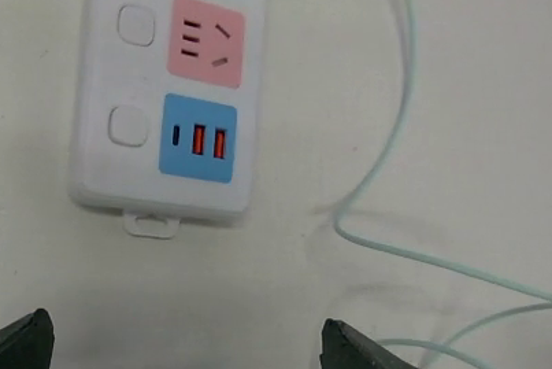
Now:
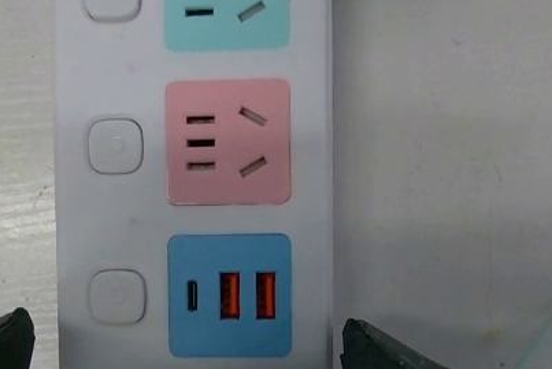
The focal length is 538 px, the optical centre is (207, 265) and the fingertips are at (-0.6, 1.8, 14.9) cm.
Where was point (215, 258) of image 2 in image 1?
[193, 113]
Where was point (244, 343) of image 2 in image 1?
[204, 171]
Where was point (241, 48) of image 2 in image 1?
out of view
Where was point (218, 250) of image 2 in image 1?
[195, 109]
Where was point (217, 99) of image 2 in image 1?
[203, 14]
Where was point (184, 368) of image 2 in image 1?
[165, 181]
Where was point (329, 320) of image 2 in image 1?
[253, 166]
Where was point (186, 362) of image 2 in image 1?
[166, 177]
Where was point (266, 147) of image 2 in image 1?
[228, 52]
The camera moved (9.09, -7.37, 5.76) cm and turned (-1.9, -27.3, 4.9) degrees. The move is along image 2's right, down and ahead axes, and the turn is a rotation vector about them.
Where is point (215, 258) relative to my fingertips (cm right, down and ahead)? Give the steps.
Same point in image 1: (193, 113)
Lens distortion: small
With the camera's turn undone = (193, 113) rotated by (1.9, 27.3, -4.9) degrees = (452, 66)
Shift in x = 452 - 215 = 237 px
Pixels from centre = 452 - 207 = 245 px
Depth = (focal length * move right - pixels from centre * move ahead) / shift = (538 * 9.09 - 245 * 5.76) / 237 = (4890.42 - 1411.2) / 237 = 3479.22 / 237 = 14.7 cm
Right of the camera = (x - centre x) * depth / focal length = (215 - 207) * 14.7 / 538 = 0.2 cm
Down from the camera = (y - centre y) * depth / focal length = (258 - 265) * 14.7 / 538 = -0.2 cm
From the fingertips = (right, down, depth) - fingertips = (0.2, -0.2, 14.7) - (-0.6, 1.8, 14.9) = (0.8, -2.0, -0.2) cm
Between the fingers? maybe
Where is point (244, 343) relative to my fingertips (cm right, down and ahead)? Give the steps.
Same point in image 1: (204, 171)
Lens distortion: small
With the camera's turn undone = (204, 171) rotated by (1.9, 27.3, -4.9) degrees = (471, 129)
Shift in x = 471 - 244 = 227 px
Pixels from centre = 471 - 207 = 264 px
Depth = (focal length * move right - pixels from centre * move ahead) / shift = (538 * 9.09 - 264 * 5.76) / 227 = (4890.42 - 1520.64) / 227 = 3369.78 / 227 = 14.8 cm
Right of the camera = (x - centre x) * depth / focal length = (244 - 207) * 14.8 / 538 = 1.0 cm
Down from the camera = (y - centre y) * depth / focal length = (343 - 265) * 14.8 / 538 = 2.1 cm
From the fingertips = (right, down, depth) - fingertips = (1.0, 2.1, 14.8) - (-0.6, 1.8, 14.9) = (1.6, 0.3, -0.1) cm
Between the fingers? yes
